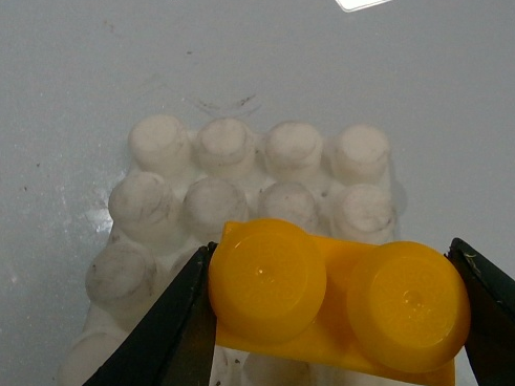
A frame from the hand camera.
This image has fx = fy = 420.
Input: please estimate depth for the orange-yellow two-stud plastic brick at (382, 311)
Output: Approximately 82 millimeters.
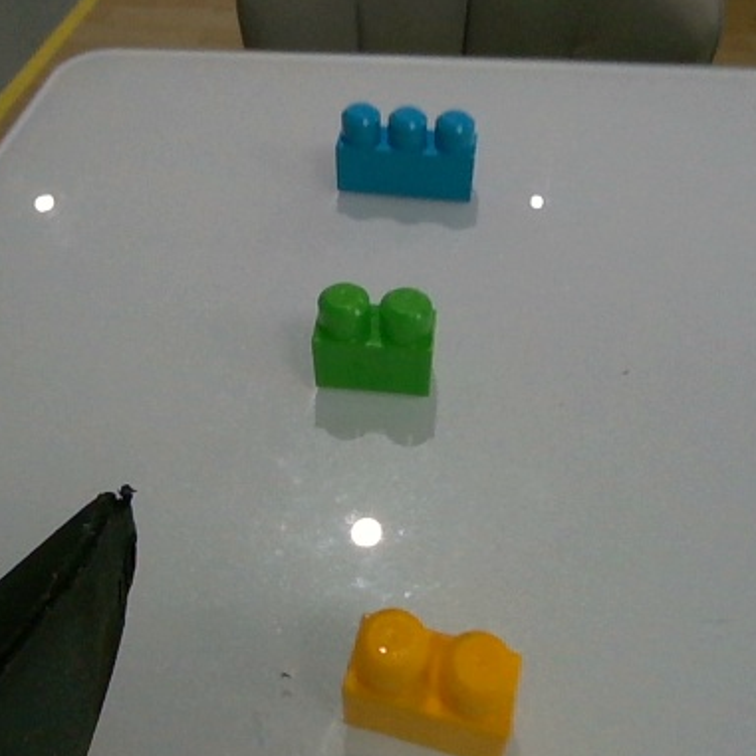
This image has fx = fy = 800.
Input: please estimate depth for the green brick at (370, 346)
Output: Approximately 422 millimeters.
